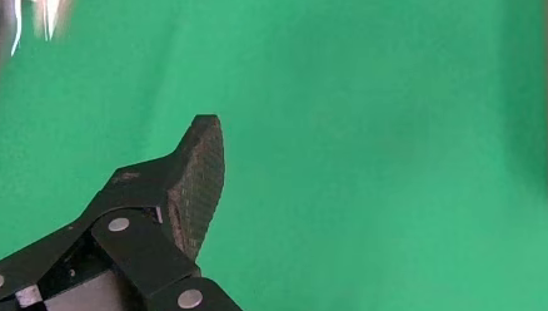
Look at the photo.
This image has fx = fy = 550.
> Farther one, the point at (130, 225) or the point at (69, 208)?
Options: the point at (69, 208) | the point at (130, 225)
the point at (69, 208)
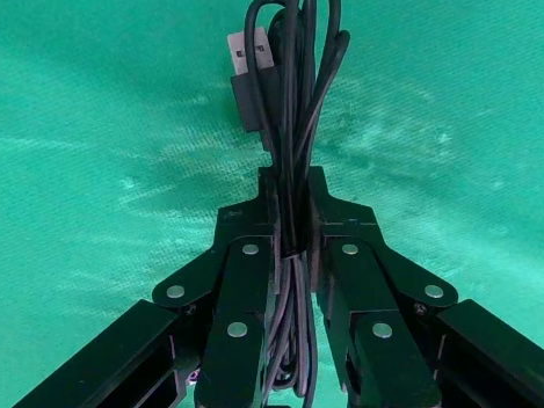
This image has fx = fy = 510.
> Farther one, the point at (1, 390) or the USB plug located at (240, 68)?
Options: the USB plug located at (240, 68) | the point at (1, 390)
the point at (1, 390)
